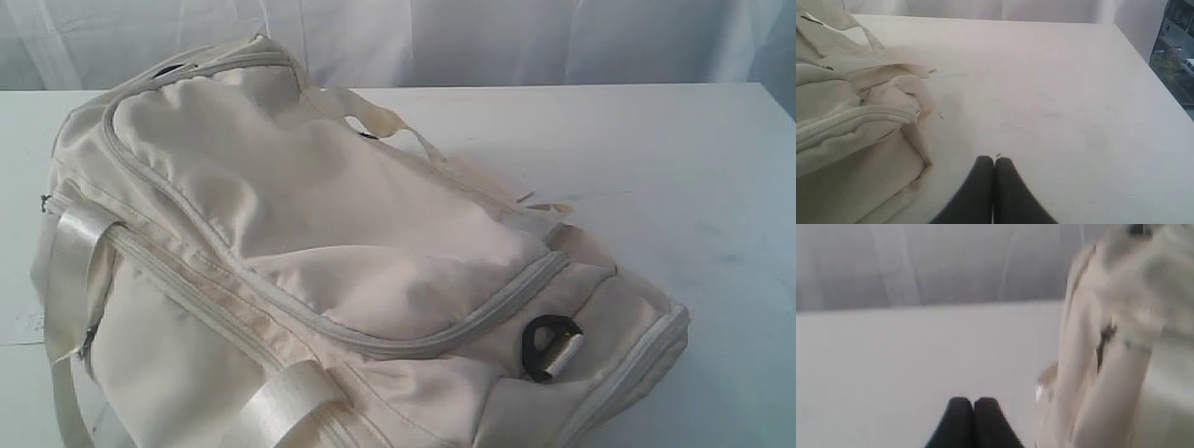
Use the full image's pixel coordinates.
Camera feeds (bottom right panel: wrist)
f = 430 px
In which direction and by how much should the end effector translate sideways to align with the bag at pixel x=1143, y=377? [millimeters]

Right by 98 millimeters

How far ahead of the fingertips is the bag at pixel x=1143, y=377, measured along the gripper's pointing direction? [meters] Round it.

0.12 meters

